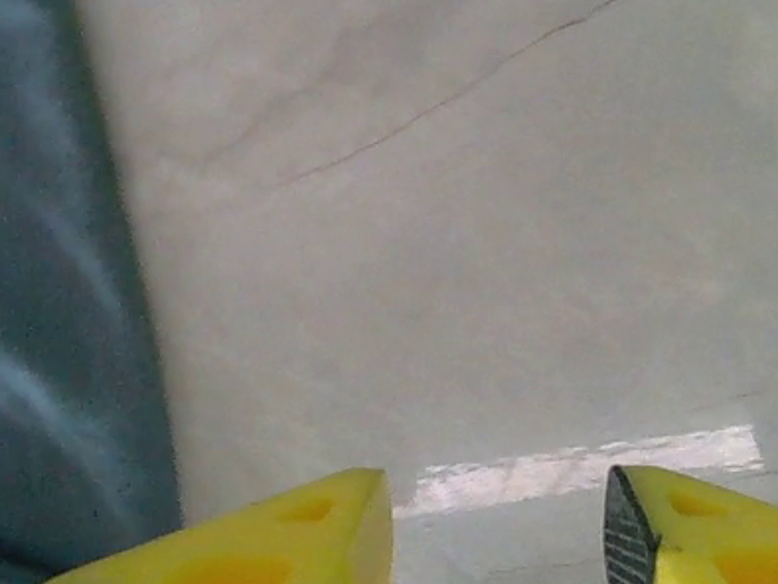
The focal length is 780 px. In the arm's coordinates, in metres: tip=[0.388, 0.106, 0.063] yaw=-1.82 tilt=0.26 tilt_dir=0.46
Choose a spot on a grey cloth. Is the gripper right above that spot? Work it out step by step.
Grey cloth: pixel (18, 435)
Where the gripper would land: (544, 338)
Error right in the image ≈ -0.116 m
Error up in the image ≈ -0.031 m
Image right, in the arm's axes = (cos(yaw), sin(yaw)) = (cos(-1.82), sin(-1.82)) = (-0.247, -0.969)
Image up, in the arm's axes = (-sin(yaw), cos(yaw)) = (0.969, -0.247)
Move = error right * image right + error up * image up = -0.116 * (-0.247, -0.969) + (-0.031) * (0.969, -0.247) = (-0.001, 0.120) m
Target = tip + move = (0.388, 0.106) + (-0.001, 0.120) = (0.387, 0.226) m
Distance to move = sqrt((-0.001)^2 + 0.120^2) = 0.120 m
Lined up (within 0.02 m)? 0.120 >= 0.02, so no
